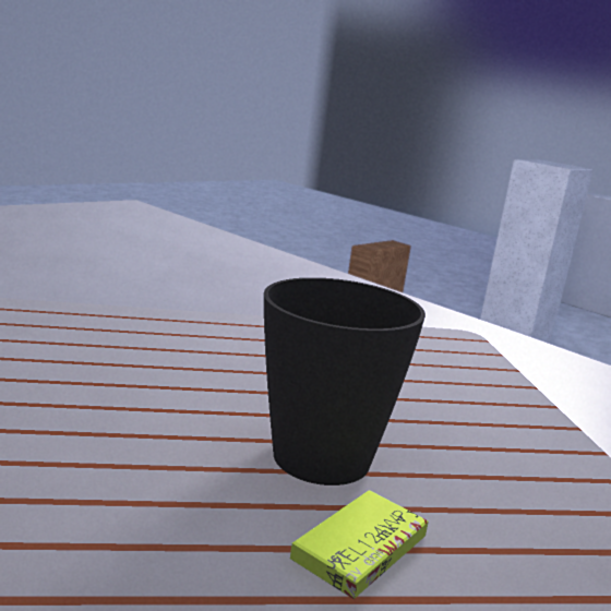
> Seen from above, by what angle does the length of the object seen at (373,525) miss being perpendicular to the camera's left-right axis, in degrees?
36 degrees.
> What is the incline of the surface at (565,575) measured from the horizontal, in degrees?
0 degrees.
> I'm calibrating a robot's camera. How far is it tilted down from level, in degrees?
18 degrees.
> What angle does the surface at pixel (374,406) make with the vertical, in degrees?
10 degrees.
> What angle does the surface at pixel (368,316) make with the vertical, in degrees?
8 degrees.
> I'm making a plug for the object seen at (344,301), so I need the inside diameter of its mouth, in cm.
6.7 centimetres.
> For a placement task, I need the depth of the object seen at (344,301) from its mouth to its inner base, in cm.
7.6 centimetres.
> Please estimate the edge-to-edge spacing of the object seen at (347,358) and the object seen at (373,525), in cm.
1.5 centimetres.
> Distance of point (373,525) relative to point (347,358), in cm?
6.5 centimetres.
